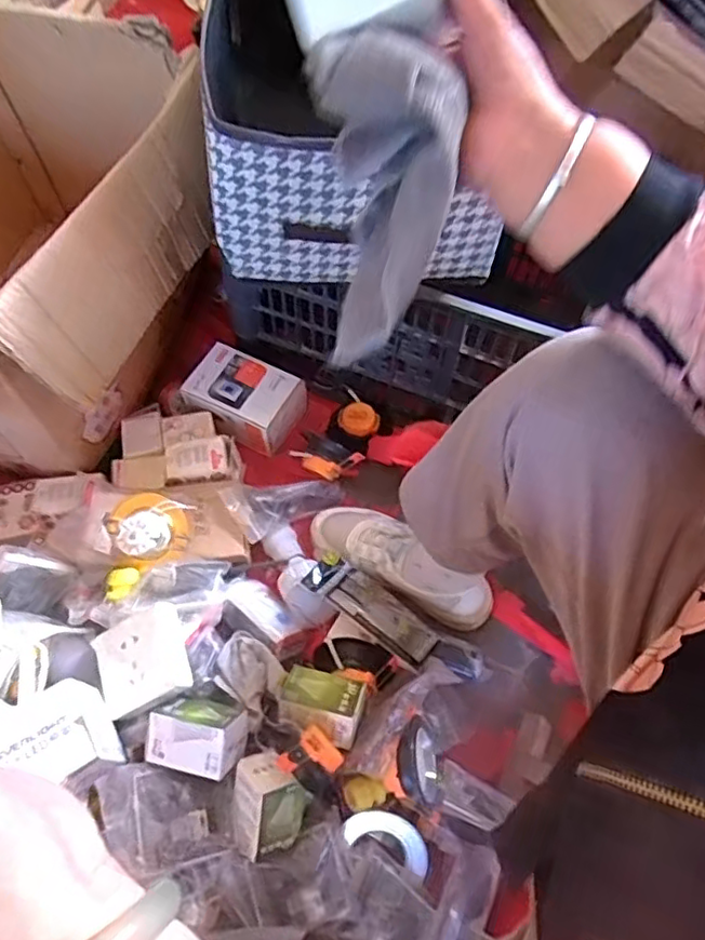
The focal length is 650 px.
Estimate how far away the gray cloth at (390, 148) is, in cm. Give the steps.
Edges: (356, 29), (383, 346)
True size ≈ 17.4 cm
Apparent size = √((383 − 356)² + (346 − 29)²) = 318 px
Depth = focal length × true size / apparent size = 650 × 17.4 / 318 = 35.6 cm
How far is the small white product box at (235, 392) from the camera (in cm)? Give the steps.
Edges: (199, 363), (294, 427)
True size ≈ 16.0 cm
Apparent size = √((294 − 199)² + (427 − 363)²) = 115 px
Depth = focal length × true size / apparent size = 650 × 16.0 / 115 = 90.4 cm
